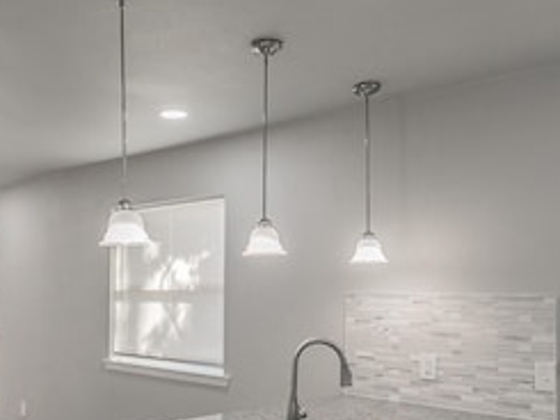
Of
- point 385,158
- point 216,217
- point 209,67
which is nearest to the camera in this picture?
point 209,67

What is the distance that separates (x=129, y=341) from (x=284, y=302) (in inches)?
63.9

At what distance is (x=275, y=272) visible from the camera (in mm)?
4094

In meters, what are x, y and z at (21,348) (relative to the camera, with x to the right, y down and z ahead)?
(-2.35, 1.25, 5.81)

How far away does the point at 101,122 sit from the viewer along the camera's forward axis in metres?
4.04

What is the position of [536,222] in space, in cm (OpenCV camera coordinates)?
(109, 8, 324)

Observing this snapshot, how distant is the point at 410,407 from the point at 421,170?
117 cm

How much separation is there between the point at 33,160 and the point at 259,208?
1.99m

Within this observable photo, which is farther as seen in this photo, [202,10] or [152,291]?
[152,291]

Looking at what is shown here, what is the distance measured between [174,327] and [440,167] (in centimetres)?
217

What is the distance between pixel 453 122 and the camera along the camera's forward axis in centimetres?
353

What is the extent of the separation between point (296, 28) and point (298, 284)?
5.36 ft

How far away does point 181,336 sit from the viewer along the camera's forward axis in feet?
15.4

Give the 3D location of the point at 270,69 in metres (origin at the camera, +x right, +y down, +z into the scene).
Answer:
(-0.07, -0.61, 3.23)

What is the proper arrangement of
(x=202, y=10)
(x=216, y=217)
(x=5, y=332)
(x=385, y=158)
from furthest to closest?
(x=5, y=332) > (x=216, y=217) > (x=385, y=158) > (x=202, y=10)

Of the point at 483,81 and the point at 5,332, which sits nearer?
the point at 483,81

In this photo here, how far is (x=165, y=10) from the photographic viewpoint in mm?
2560

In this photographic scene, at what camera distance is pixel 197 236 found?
4.67 meters

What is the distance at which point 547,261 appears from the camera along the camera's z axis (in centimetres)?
318

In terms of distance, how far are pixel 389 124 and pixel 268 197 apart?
33.1 inches

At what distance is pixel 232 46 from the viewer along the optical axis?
9.64 ft

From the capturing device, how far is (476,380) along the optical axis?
3256mm
